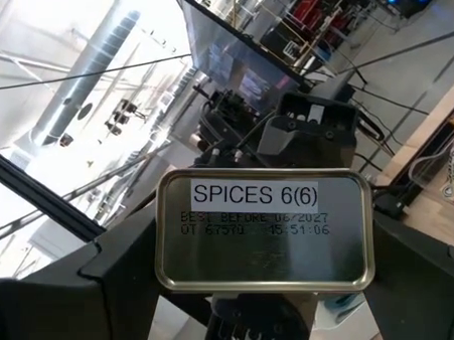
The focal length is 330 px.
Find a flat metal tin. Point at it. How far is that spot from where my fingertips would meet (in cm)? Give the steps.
Where the fingertips would meet: at (261, 217), depth: about 10.9 cm
Flat metal tin: at (266, 228), depth: about 8.7 cm
Ahead = object depth - fingertip depth = 8.7 - 10.9 = -2.2 cm
Right of the fingertips: about -0.1 cm
Down from the fingertips: about -0.1 cm
Straight-line distance = sqrt(ahead^2 + right^2 + down^2) = sqrt((-2.2)^2 + (-0.1)^2 + (-0.1)^2) = 2.2 cm
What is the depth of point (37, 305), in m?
0.042
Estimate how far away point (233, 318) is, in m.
0.187
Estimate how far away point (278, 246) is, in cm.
8.6
